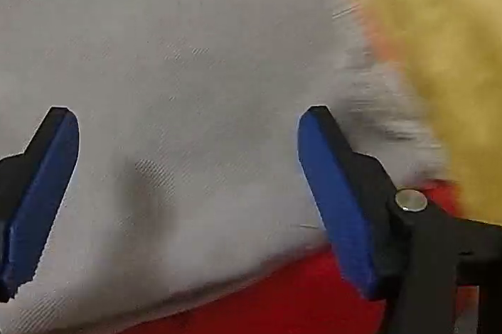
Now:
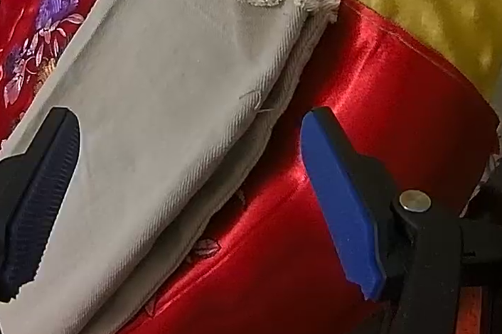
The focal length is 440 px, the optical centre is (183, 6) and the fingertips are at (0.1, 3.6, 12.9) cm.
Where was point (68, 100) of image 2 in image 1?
out of view
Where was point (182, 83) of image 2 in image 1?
[191, 104]
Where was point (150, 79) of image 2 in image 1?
[143, 67]
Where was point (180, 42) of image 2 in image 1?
[212, 55]
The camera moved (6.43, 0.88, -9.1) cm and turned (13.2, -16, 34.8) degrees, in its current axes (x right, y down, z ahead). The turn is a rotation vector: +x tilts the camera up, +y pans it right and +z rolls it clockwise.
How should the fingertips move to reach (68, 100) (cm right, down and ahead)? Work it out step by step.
Same point in image 1: out of view, so can't triangulate
Estimated depth ~ 26.3 cm
Right of the camera ~ -7.2 cm
Down from the camera ~ 5.9 cm
Offset = (right, down, depth) - fingertips = (-7.2, 5.9, 26.3) - (0.1, 3.6, 12.9) = (-7.3, 2.3, 13.4) cm
Between the fingers? no
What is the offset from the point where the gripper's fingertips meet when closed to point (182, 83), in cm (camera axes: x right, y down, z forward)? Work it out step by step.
Same point in image 1: (191, 104)
Lens distortion: small
Without the rotation = (191, 104) rotated by (-13.2, 16, -34.8) degrees = (414, 157)
Disparity in x = 414 - 182 = 232 px
Pixels from centre = 414 - 183 = 231 px
Depth = (focal length * move right - pixels from centre * move ahead) / disparity = (440 * 6.43 - 231 * (-9.1)) / 232 = (2829.2 - (-2102.1)) / 232 = 4931.3 / 232 = 21.3 cm
Right of the camera = (x - centre x) * depth / focal length = (182 - 183) * 21.3 / 440 = 0.0 cm
Down from the camera = (y - centre y) * depth / focal length = (83 - 6) * 21.3 / 440 = 3.7 cm
Offset = (right, down, depth) - fingertips = (0.0, 3.7, 21.3) - (0.1, 3.6, 12.9) = (-0.1, 0.1, 8.4) cm
Between the fingers? no
